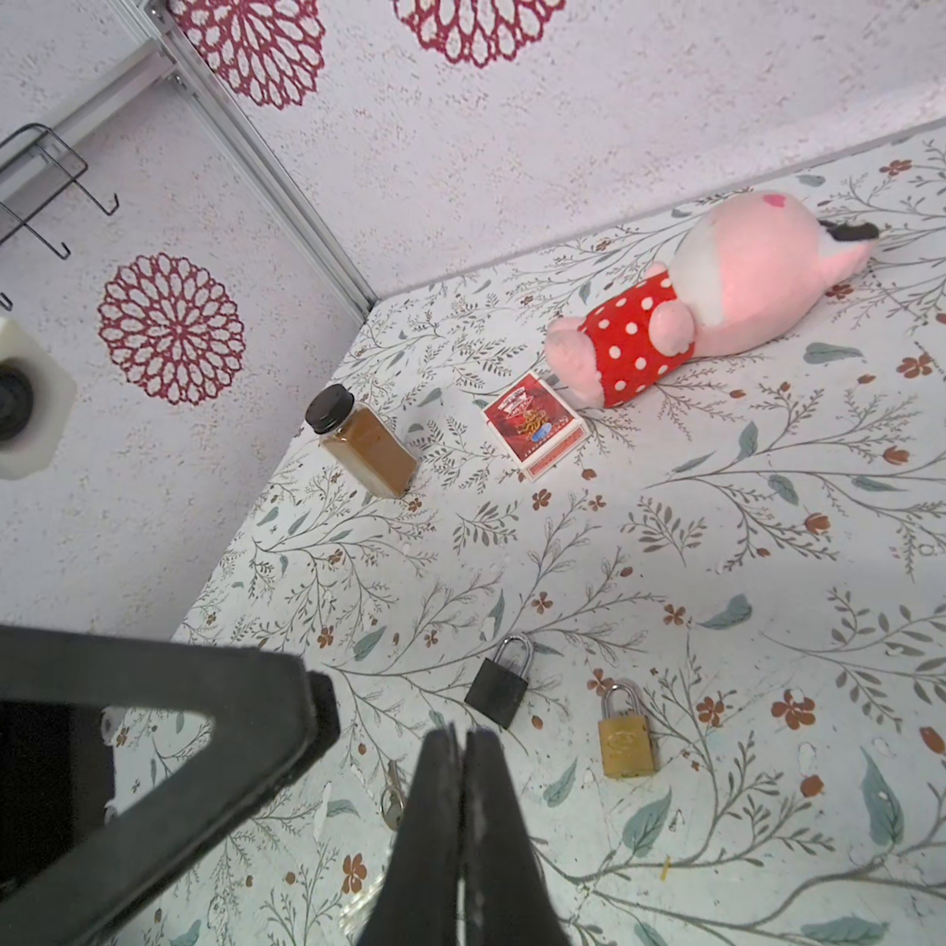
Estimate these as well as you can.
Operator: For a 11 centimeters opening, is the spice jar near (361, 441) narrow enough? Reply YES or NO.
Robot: YES
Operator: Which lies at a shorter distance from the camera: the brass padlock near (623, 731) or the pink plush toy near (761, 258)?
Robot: the brass padlock
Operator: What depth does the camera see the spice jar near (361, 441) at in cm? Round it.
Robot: 45 centimeters
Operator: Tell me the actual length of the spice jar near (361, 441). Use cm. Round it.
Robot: 11 centimeters
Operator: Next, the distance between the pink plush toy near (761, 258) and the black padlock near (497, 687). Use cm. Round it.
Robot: 29 centimeters
